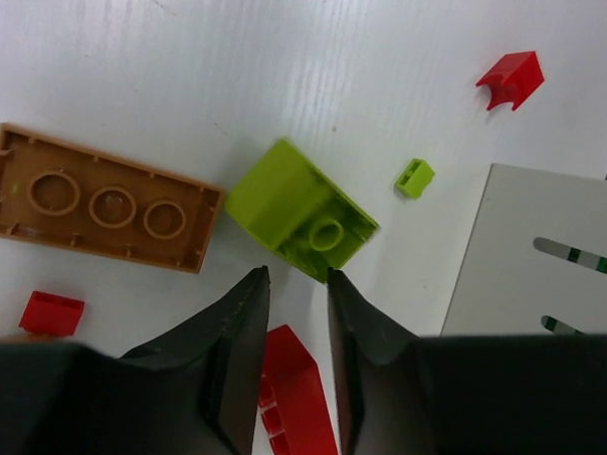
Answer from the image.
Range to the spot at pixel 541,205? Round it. 17cm or so.
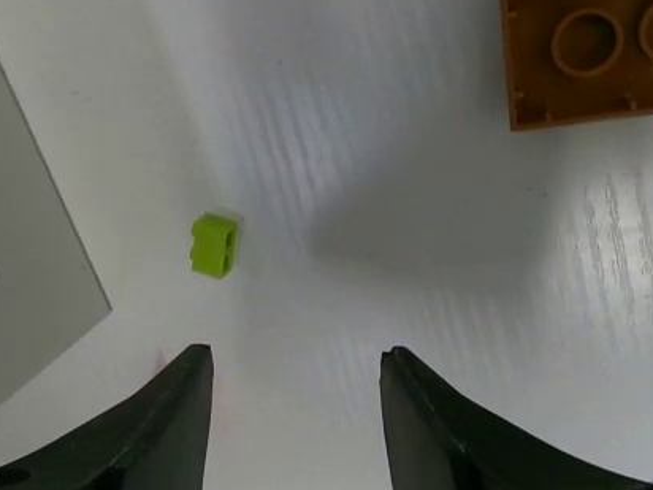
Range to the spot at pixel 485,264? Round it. 16cm or so.
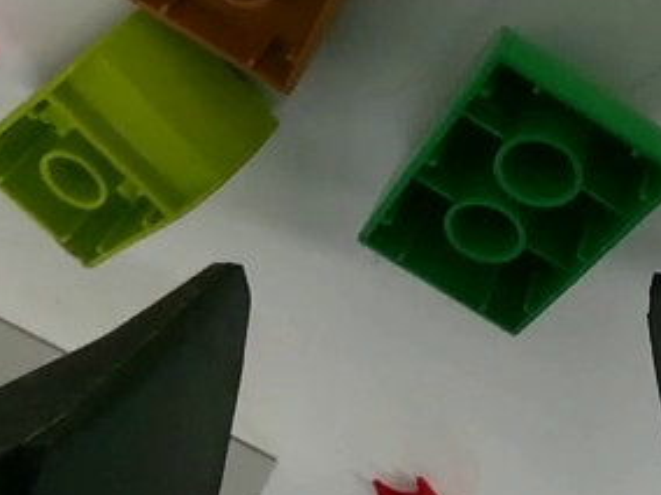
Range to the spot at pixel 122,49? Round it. 15cm or so.
